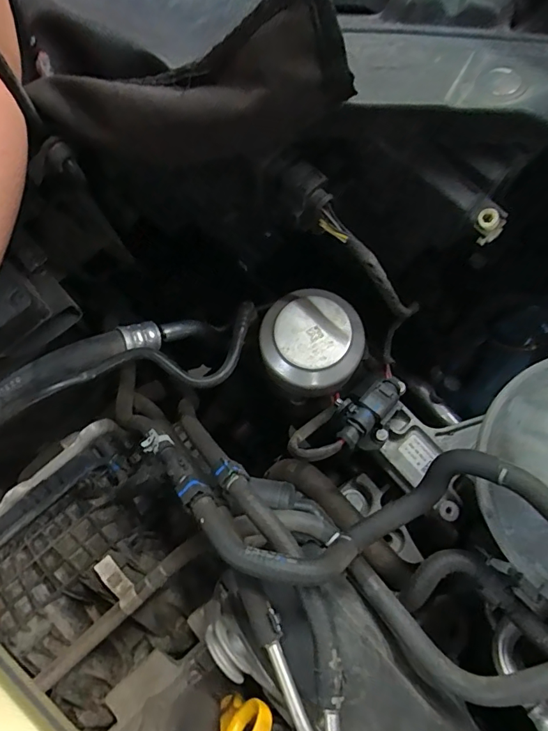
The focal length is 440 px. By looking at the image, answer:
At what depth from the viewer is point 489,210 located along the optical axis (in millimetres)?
273

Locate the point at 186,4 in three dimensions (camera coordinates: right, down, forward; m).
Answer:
(-0.057, -0.234, 0.286)

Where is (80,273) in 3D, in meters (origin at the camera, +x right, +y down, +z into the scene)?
(-0.196, -0.093, 0.446)

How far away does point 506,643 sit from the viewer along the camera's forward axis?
0.35 m

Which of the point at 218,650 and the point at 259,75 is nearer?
the point at 259,75

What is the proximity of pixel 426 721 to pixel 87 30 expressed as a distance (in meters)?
0.48

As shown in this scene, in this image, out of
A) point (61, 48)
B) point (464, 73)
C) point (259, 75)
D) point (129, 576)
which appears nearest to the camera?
point (259, 75)

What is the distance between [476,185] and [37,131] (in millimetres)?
271

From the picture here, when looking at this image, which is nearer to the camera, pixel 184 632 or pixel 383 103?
pixel 383 103

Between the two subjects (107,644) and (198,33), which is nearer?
(198,33)

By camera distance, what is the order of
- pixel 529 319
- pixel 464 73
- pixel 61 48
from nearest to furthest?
pixel 464 73
pixel 61 48
pixel 529 319

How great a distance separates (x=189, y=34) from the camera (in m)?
0.28

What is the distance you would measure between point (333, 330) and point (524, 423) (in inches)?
5.87

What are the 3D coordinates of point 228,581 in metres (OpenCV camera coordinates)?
(-0.034, 0.164, 0.334)

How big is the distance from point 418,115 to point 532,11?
96mm

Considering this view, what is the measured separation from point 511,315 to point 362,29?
27.2 cm

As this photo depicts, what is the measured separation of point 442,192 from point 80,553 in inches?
15.22

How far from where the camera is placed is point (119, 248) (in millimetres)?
448

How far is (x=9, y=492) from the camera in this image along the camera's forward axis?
400mm

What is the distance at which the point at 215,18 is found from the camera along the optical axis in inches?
11.12

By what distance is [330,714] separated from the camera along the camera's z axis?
24.0 centimetres

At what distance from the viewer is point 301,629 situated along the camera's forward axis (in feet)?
0.95

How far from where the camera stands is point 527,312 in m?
0.40
